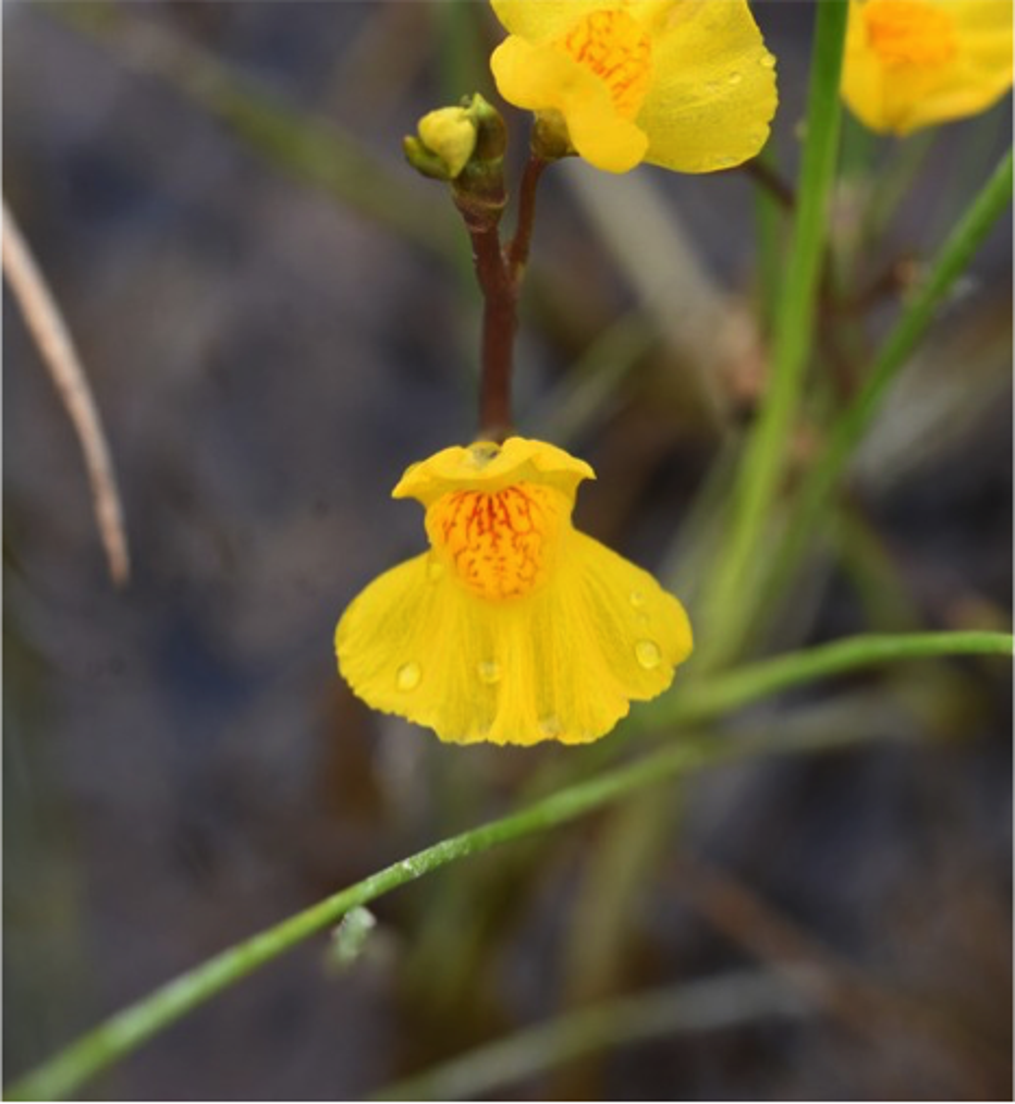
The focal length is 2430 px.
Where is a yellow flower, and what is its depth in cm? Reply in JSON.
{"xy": [510, 608], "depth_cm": 10.4}
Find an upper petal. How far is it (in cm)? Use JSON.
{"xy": [493, 469], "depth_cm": 10.1}
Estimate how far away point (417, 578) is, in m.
0.105
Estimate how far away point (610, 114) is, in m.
0.096
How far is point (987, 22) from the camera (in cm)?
11.1
